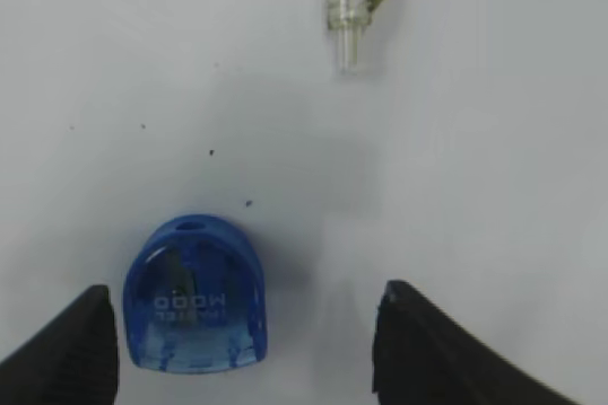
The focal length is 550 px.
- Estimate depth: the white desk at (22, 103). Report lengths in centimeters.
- 14.9 cm
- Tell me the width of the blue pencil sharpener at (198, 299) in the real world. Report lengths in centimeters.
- 3.6 cm
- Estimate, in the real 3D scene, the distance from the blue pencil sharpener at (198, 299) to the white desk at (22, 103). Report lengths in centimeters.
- 7.0 cm
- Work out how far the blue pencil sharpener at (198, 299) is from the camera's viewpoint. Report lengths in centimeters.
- 13.8 cm
